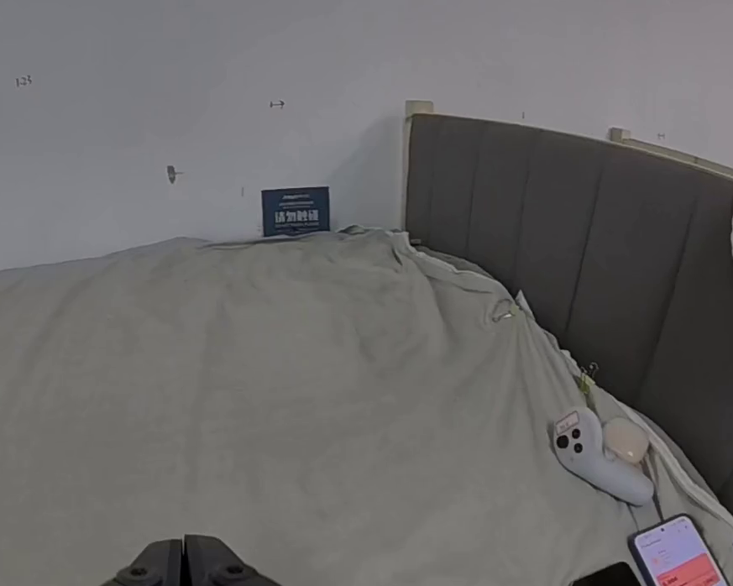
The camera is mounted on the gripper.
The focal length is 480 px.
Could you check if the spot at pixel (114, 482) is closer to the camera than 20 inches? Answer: Yes.
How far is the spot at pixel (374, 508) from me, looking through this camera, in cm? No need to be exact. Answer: 41 centimetres.
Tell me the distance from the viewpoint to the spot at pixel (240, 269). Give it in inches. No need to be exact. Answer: 36 inches.
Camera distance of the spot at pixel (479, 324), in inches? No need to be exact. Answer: 29 inches.
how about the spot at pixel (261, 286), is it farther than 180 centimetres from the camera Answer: No.
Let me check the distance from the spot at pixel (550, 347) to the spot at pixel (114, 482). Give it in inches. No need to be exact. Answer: 22 inches.
